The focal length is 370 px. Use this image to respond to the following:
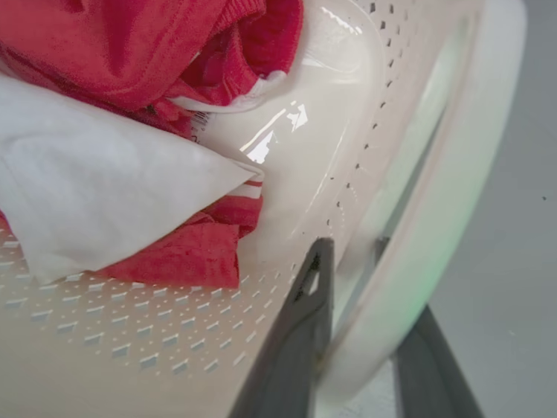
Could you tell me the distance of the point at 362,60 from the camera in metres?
0.22

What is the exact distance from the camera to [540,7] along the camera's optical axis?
8.25 inches

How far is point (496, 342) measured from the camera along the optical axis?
227 millimetres

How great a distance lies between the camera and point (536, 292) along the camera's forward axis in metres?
0.22

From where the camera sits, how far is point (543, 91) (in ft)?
0.70

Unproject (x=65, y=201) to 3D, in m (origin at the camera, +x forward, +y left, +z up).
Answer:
(0.201, 0.104, 0.003)

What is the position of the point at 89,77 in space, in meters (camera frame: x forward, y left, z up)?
(0.206, 0.093, 0.066)

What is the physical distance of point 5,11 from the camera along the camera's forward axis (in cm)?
19.0

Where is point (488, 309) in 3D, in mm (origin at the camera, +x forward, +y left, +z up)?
(228, -143, -69)

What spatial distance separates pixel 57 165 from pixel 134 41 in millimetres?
73

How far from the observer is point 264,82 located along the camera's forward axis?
0.23 metres

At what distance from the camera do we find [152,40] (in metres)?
0.21

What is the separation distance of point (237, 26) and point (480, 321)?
24.4 cm

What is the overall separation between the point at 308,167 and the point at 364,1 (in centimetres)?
9.8

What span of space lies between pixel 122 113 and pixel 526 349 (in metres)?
0.30

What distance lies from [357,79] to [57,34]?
15.3 centimetres

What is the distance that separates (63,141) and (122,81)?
4.2cm

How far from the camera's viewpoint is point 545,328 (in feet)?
0.72
